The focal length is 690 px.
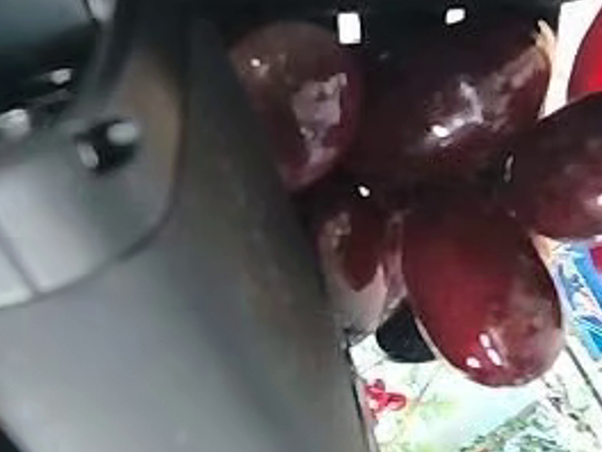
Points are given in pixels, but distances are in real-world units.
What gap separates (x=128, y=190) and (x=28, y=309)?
0.013m

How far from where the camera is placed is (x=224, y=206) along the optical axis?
2.50 inches

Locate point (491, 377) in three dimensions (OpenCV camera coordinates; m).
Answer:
(0.027, 0.022, 0.100)

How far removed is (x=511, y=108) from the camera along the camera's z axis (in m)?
0.094

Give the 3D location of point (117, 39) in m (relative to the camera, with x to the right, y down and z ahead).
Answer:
(-0.015, -0.015, 0.055)

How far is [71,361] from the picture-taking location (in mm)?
60

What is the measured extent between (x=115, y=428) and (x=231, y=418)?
11 mm

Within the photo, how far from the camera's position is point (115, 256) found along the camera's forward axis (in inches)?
2.21

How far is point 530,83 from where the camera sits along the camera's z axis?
0.313 ft

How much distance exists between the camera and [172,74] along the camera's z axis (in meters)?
0.058

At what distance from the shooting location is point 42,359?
2.37 inches

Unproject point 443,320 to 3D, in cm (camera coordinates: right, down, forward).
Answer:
(2.0, 1.4, 9.9)

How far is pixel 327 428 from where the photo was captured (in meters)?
0.081

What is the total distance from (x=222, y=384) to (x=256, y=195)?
0.019m

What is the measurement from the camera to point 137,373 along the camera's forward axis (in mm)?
62
